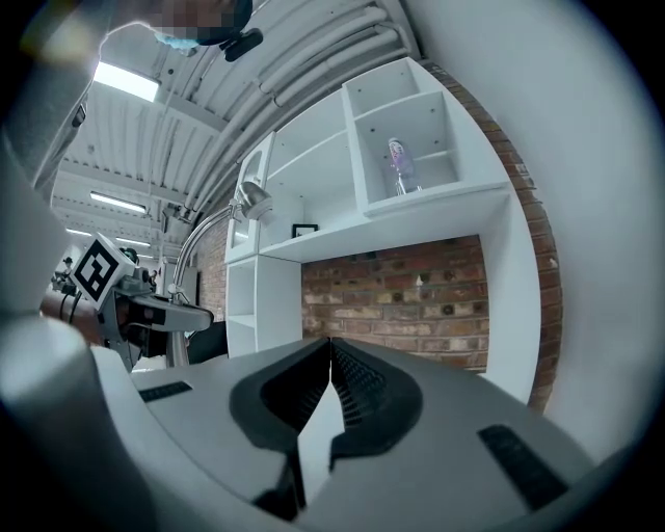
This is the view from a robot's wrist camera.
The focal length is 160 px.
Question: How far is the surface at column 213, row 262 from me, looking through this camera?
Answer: 174.6 cm

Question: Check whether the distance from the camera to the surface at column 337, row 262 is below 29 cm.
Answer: no

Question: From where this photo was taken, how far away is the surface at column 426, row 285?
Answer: 49.1 cm

